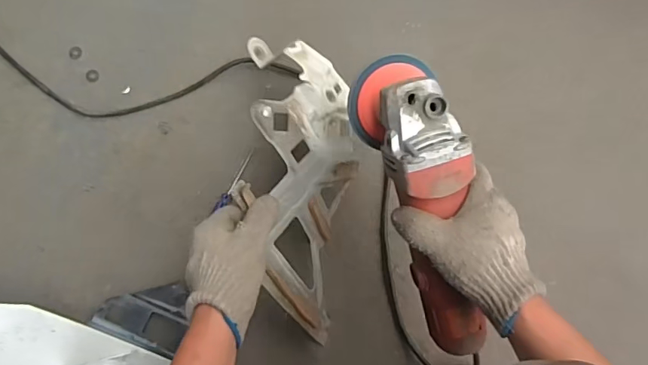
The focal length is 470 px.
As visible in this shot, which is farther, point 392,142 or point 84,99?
point 84,99

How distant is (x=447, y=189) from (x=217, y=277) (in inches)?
8.24

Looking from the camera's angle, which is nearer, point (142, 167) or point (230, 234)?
point (230, 234)

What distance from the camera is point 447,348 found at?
1.490 feet

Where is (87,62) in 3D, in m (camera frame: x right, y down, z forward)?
(-0.317, -0.161, 0.624)

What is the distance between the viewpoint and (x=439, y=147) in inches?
14.73

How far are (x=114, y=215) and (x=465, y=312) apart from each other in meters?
0.429

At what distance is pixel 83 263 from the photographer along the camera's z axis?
56.3 centimetres

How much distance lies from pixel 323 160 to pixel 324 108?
69mm

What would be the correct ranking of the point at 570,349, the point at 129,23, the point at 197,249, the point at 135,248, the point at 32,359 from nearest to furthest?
the point at 570,349 → the point at 197,249 → the point at 32,359 → the point at 135,248 → the point at 129,23

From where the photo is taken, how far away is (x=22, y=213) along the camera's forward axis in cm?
57.4

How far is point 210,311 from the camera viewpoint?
1.270 feet

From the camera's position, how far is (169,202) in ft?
1.945

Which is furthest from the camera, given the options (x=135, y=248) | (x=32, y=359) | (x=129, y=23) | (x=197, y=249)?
(x=129, y=23)

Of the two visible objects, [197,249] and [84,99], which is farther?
[84,99]

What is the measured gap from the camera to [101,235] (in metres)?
0.576

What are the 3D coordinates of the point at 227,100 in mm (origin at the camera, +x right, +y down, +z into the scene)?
(-124, -106, 602)

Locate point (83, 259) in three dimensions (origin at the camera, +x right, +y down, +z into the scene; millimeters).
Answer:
(-291, 93, 564)

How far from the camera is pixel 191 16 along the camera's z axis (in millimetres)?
647

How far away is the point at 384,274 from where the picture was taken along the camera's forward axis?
1.922ft

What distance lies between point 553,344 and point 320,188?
260mm

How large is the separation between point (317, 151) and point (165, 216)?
225mm

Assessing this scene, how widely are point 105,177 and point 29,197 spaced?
9.4 cm
